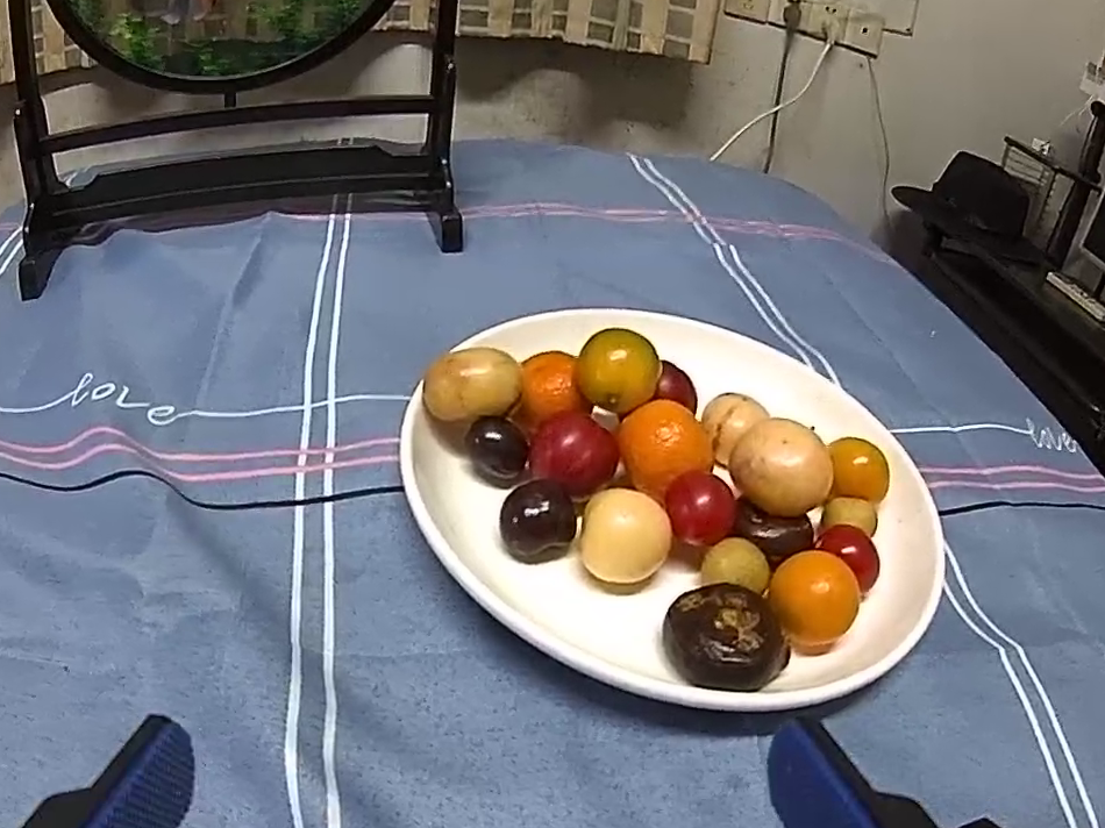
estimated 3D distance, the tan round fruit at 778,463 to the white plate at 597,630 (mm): 103
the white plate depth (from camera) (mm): 268
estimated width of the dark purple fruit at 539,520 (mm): 31
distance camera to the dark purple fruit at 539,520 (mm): 281
